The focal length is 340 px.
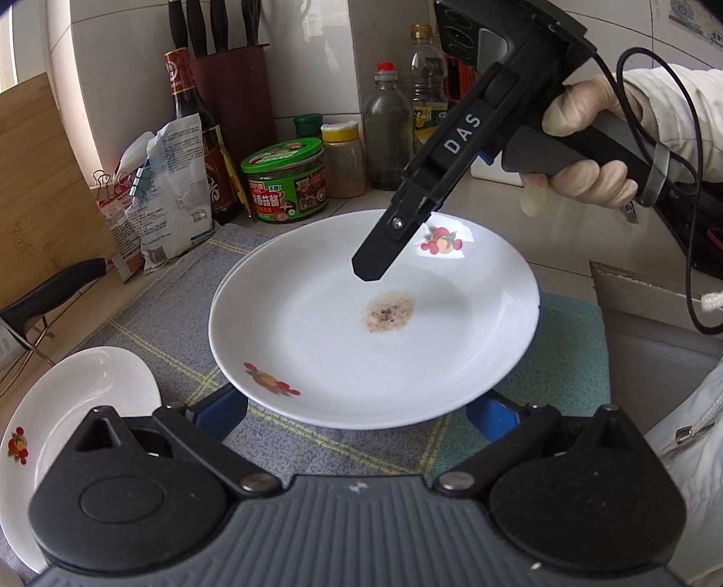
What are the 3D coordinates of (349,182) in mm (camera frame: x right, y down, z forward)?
(-10, -159, 422)

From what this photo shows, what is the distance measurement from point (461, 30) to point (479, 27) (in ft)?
0.076

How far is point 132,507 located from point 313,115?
468mm

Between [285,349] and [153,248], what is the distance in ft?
0.871

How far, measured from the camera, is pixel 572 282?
26.7 cm

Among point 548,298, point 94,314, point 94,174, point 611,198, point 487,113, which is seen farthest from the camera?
point 94,174

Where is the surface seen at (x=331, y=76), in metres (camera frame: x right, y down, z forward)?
(-0.036, -0.313, 0.387)

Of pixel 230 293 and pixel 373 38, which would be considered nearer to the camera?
pixel 230 293

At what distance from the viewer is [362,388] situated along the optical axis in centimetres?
16.1

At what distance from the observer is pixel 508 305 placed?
0.165 metres

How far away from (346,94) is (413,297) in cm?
34.7

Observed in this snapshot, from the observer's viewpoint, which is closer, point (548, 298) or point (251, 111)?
point (548, 298)

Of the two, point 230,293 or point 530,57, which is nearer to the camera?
point 530,57

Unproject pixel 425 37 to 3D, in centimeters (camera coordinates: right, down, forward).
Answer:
(9.9, -39.0, 37.3)

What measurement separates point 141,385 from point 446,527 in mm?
210

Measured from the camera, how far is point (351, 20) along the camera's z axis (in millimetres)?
322

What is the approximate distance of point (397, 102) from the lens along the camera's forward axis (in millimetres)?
369

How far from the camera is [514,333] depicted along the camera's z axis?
5.53 inches

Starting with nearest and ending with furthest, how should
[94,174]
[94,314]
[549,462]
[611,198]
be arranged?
[549,462]
[611,198]
[94,314]
[94,174]

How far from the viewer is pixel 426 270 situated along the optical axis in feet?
0.722

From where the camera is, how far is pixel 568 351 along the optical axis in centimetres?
20.8

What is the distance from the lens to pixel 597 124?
14.1cm

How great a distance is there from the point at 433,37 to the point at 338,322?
468 mm
